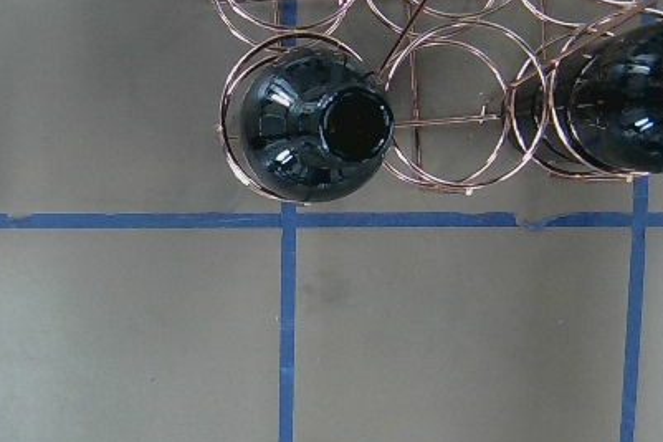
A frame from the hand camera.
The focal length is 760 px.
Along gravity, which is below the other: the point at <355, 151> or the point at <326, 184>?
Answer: the point at <326, 184>
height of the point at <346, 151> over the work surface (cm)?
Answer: about 25.3 centimetres
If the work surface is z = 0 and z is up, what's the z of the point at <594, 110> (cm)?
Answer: about 14.0 centimetres
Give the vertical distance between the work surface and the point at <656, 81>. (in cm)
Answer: about 16.8 centimetres
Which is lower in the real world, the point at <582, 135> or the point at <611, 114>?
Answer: the point at <582, 135>
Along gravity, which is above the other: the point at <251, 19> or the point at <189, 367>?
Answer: the point at <251, 19>
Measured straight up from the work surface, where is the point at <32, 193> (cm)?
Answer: about 0.0 centimetres
